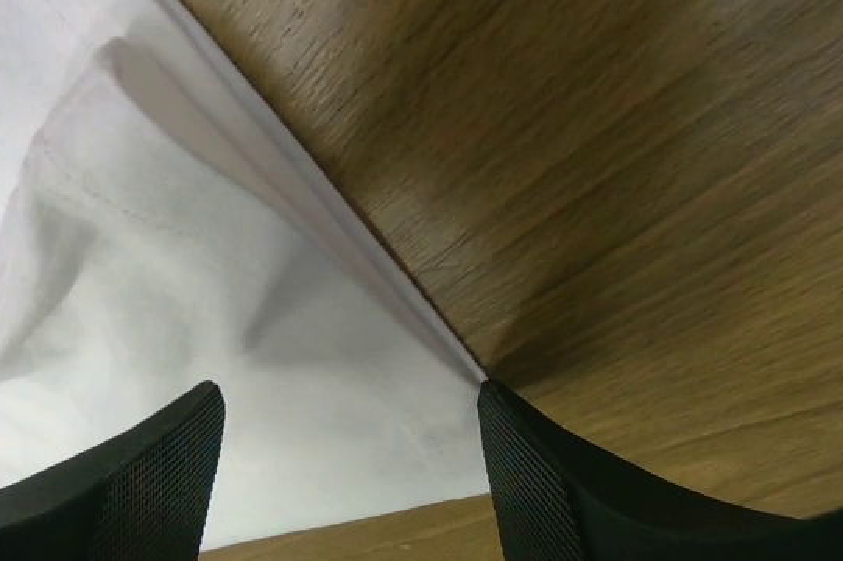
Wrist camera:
**Question:** In a straight line, how far is the white cloth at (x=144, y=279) from the fingertips?
**Answer:** ~5.5 centimeters

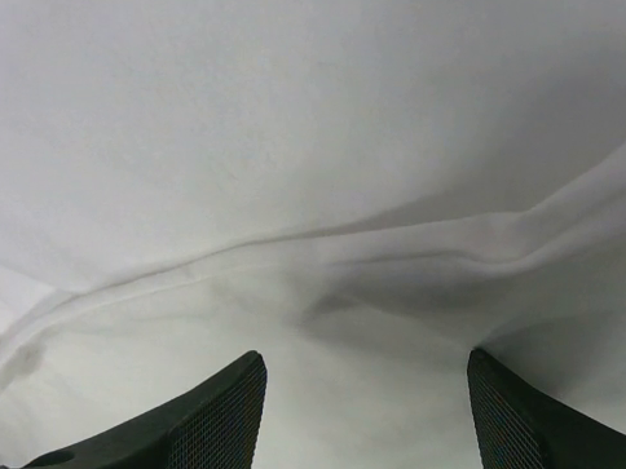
**Question:** In a straight line, how far is the white cloth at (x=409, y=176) from the fingertips?
**Answer:** ~5.7 centimeters

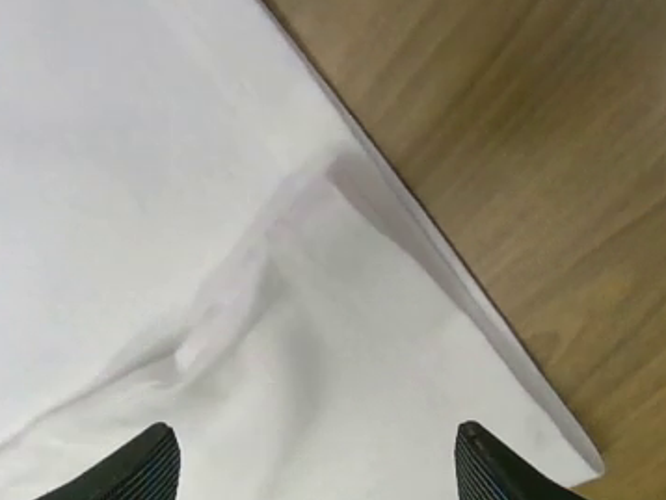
**Question:** In a straight line, how far is the white cloth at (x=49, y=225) from the fingertips?
**Answer:** ~14.6 centimeters

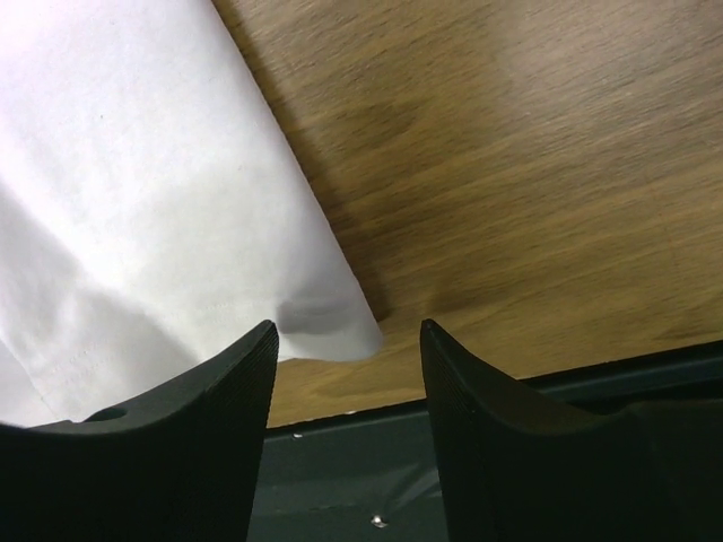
**Question:** In a straight line, how far is the white cloth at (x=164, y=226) from the fingertips?
**Answer:** ~7.1 centimeters

